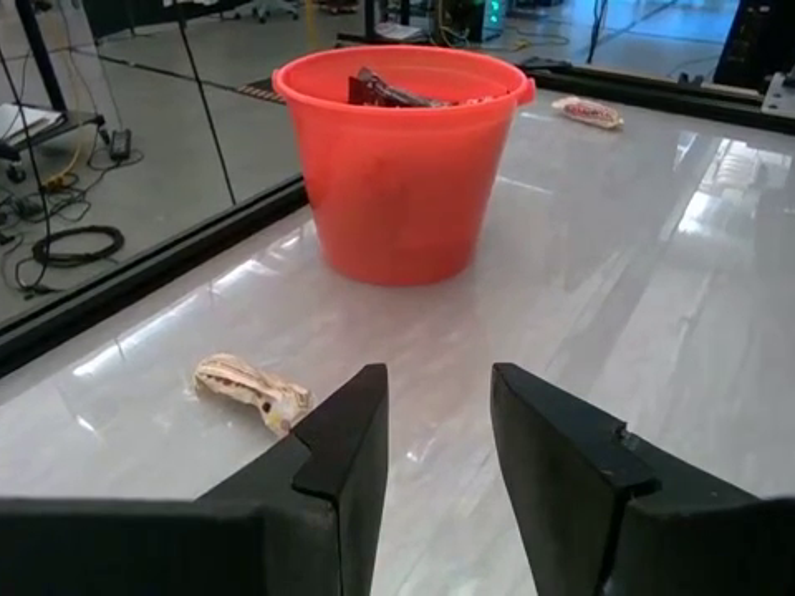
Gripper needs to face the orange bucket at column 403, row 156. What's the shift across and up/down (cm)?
0.4 cm to the left / 3.1 cm up.
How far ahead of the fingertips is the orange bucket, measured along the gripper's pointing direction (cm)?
Roughly 20.9 cm.
